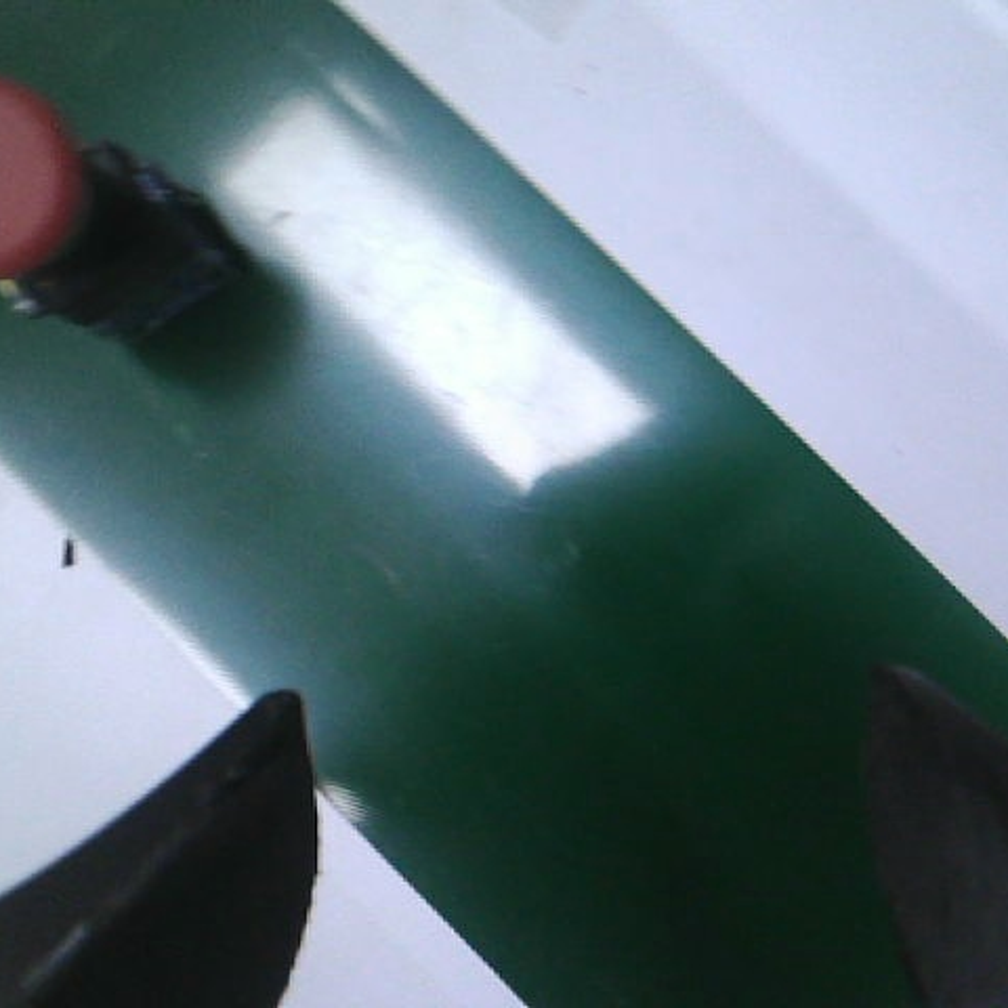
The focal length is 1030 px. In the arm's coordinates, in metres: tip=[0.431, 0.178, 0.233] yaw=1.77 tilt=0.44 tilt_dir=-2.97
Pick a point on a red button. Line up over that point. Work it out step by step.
Red button: at (1, 190)
Spot straight below the gripper: (595, 659)
Offset right in the picture: about -0.100 m
Offset up in the picture: about 0.087 m
Picture right, in the arm's axes = (cos(yaw), sin(yaw)) = (cos(1.77), sin(1.77)) = (-0.198, 0.980)
Picture up, in the arm's axes = (-sin(yaw), cos(yaw)) = (-0.980, -0.198)
Move = offset right * picture right + offset up * picture up = -0.100 * (-0.198, 0.980) + 0.087 * (-0.980, -0.198) = (-0.065, -0.115) m
Target = tip + move = (0.431, 0.178) + (-0.065, -0.115) = (0.366, 0.063) m
Length of the move = sqrt((-0.065)^2 + (-0.115)^2) = 0.132 m
Lined up to begin with (within 0.02 m)? 0.132 >= 0.02, so no
